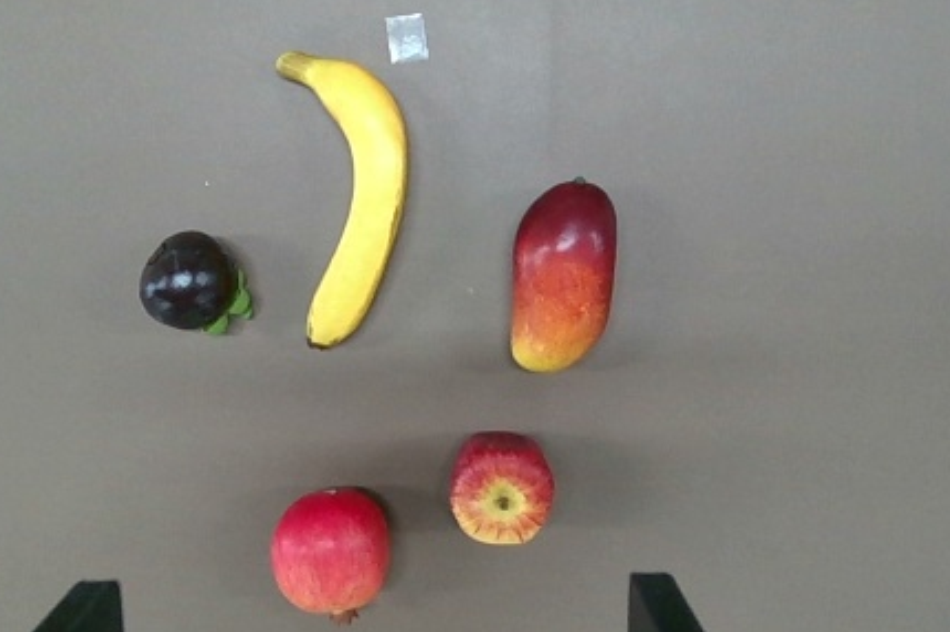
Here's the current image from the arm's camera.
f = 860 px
[request] Measure how far the long curved yellow banana at (352, 96) sits above or below the gripper's centerline in the wrist view.
A) 14 cm down
B) 14 cm up
[reply] B
[request] What's the remaining forward stroke to the apple at (504, 485)?
A) 35 cm
B) 24 cm
[reply] A
[request] How far forward of the tool tip is the long curved yellow banana at (352, 96), along the tool axis?
A) 64 cm
B) 38 cm
[reply] B
[request] Would the tool's pointing direction hit within 5 cm of the apple at (504, 485)?
A) No
B) Yes
[reply] A
